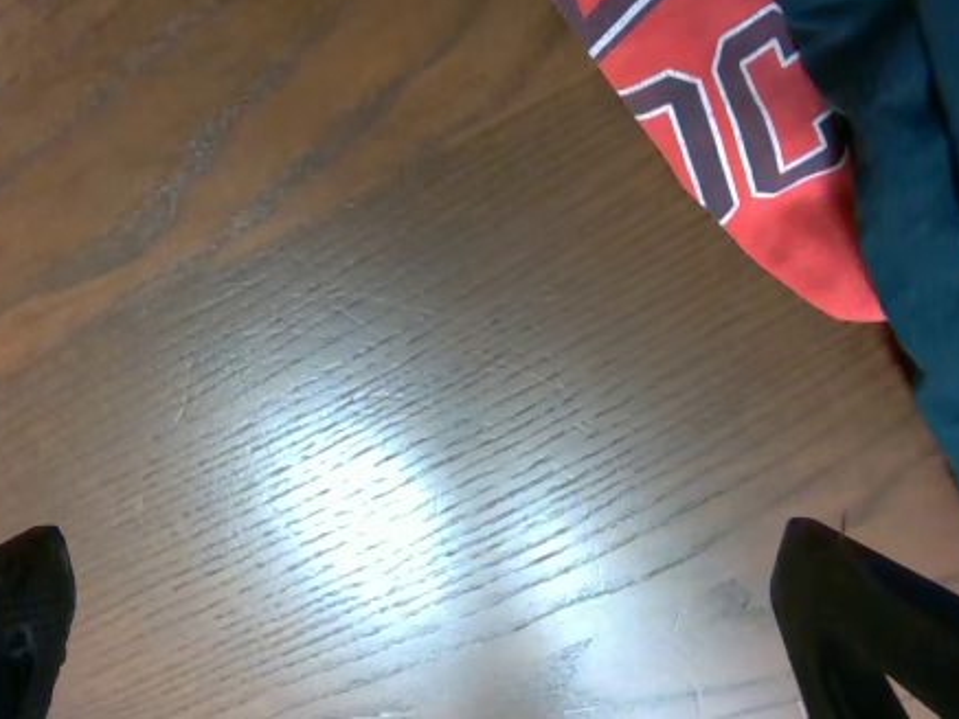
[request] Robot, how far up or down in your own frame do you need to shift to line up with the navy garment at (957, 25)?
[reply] 6.6 cm up.
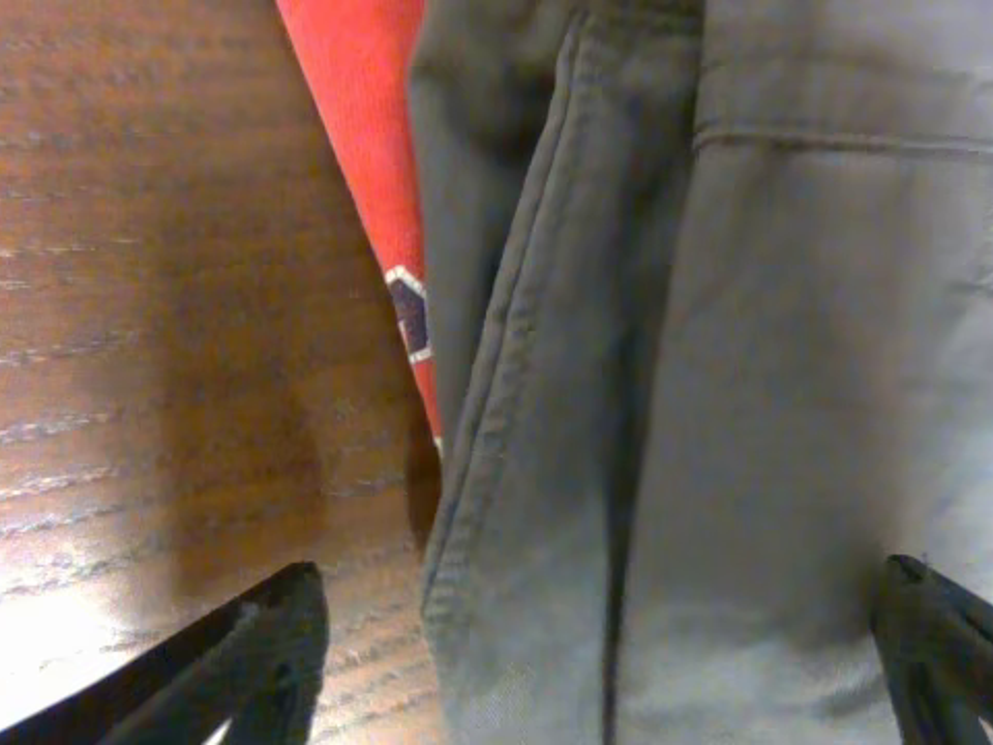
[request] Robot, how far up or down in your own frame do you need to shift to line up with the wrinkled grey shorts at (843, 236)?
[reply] 4.4 cm up.
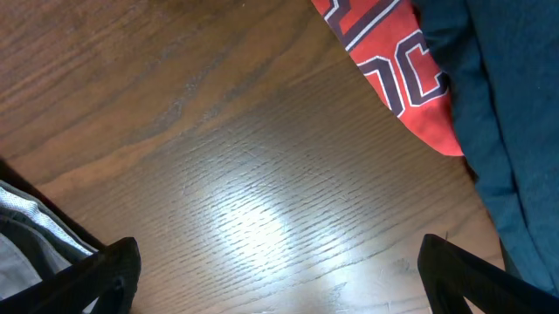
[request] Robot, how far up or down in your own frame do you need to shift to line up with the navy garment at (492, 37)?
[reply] 6.6 cm up.
